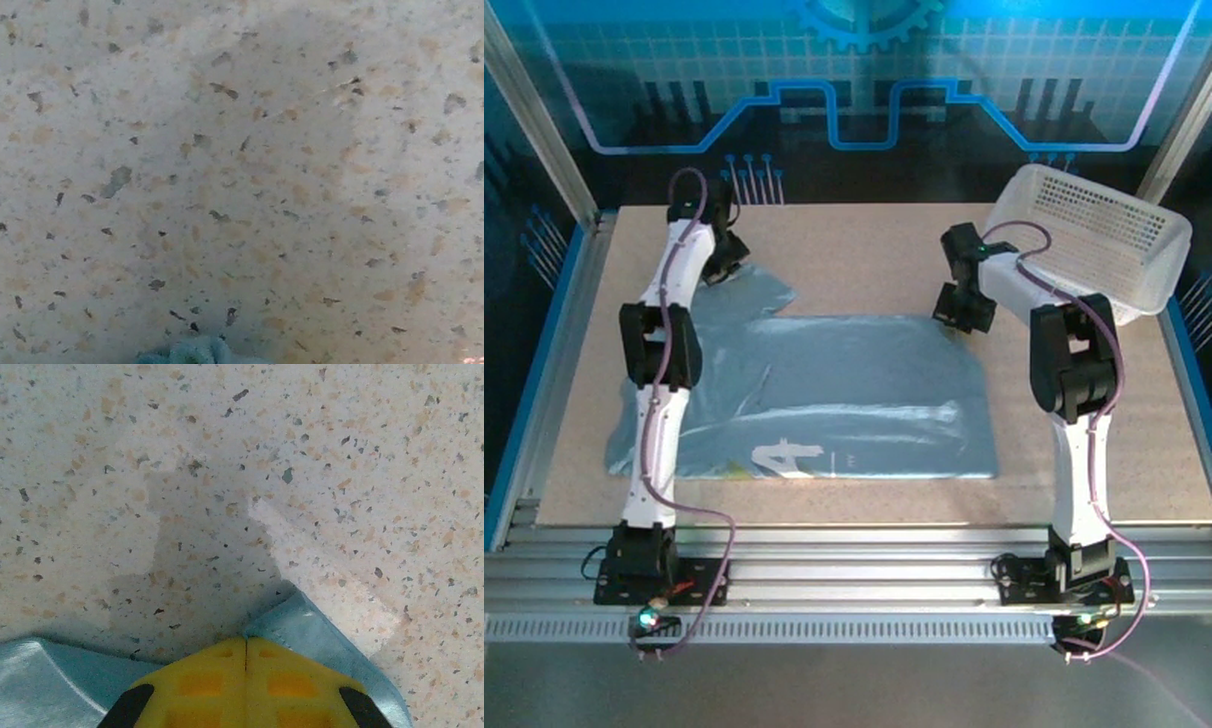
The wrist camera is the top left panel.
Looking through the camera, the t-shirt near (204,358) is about 86 mm away.
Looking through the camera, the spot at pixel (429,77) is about 82 mm away.
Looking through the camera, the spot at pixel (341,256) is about 88 mm away.
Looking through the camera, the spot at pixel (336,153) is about 85 mm away.
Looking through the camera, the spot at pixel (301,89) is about 84 mm away.
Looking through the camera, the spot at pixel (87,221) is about 90 mm away.
